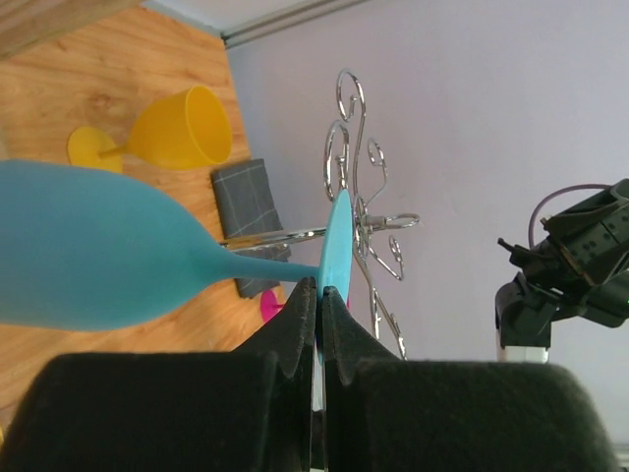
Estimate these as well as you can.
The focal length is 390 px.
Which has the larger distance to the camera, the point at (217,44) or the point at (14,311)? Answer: It's the point at (217,44).
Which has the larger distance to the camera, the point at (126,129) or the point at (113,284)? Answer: It's the point at (126,129).
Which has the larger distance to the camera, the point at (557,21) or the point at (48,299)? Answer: It's the point at (557,21).
